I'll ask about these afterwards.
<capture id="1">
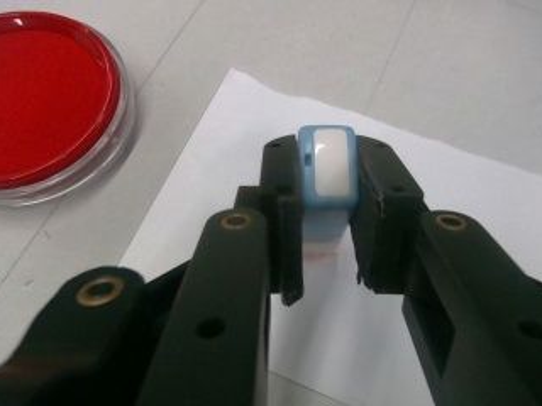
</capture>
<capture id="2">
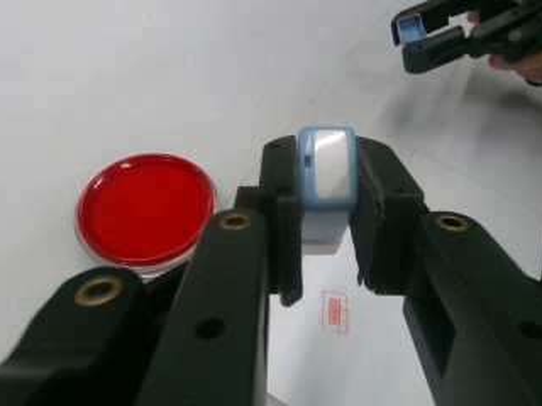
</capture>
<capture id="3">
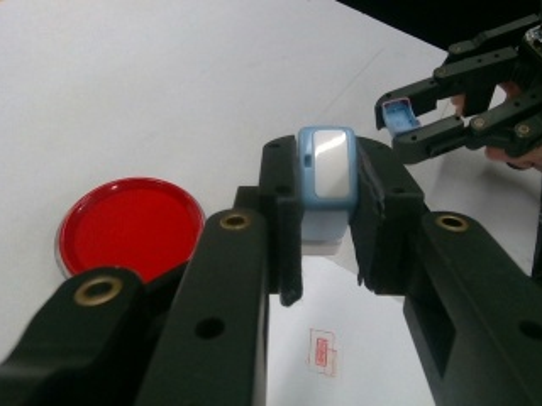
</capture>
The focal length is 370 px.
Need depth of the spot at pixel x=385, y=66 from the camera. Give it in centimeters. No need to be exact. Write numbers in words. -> Thirty-eight centimetres
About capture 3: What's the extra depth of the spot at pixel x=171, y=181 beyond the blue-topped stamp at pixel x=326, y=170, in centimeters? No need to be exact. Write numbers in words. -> Fifteen centimetres
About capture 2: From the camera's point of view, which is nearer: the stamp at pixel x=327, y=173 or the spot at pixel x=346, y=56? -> The stamp at pixel x=327, y=173
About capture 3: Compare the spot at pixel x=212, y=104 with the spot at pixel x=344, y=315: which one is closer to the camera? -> The spot at pixel x=344, y=315
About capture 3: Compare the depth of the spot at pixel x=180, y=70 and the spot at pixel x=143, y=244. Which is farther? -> The spot at pixel x=180, y=70
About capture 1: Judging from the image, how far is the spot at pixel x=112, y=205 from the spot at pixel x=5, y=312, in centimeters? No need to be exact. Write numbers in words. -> Five centimetres
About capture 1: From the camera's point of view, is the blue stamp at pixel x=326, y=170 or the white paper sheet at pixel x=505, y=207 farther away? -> The white paper sheet
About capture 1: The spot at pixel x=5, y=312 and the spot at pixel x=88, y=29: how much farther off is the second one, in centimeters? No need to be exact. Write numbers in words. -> Two centimetres
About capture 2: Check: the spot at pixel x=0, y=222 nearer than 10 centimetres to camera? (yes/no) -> No
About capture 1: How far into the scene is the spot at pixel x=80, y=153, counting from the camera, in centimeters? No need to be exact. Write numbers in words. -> Thirteen centimetres
